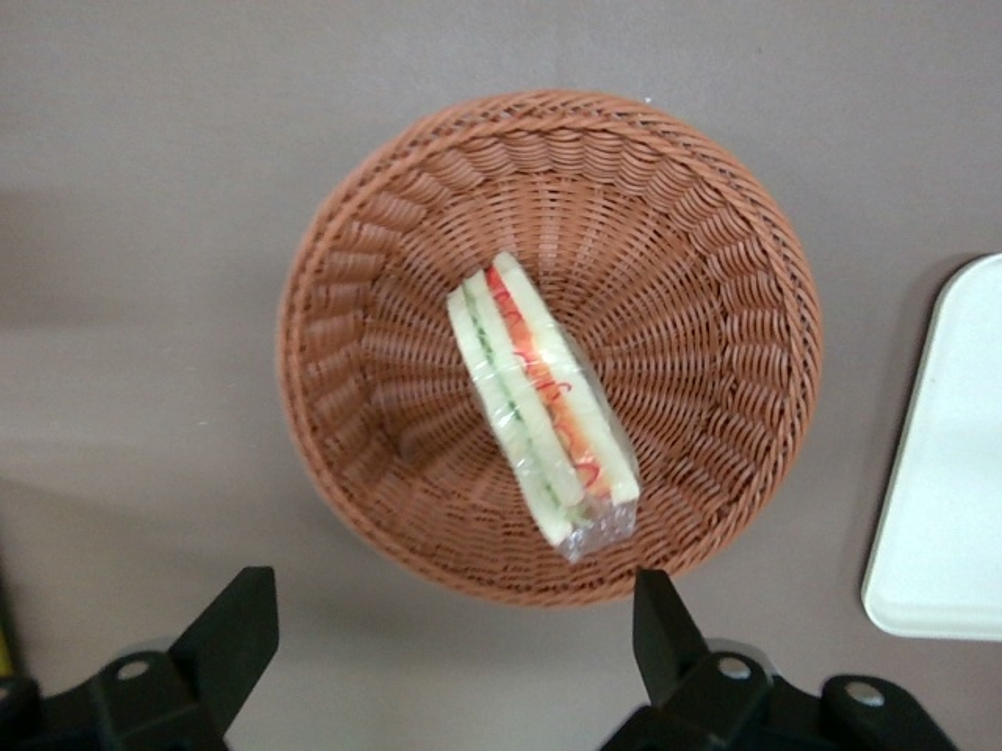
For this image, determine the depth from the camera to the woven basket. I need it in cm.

Estimated at 34.3 centimeters.

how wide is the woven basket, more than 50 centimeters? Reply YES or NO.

NO

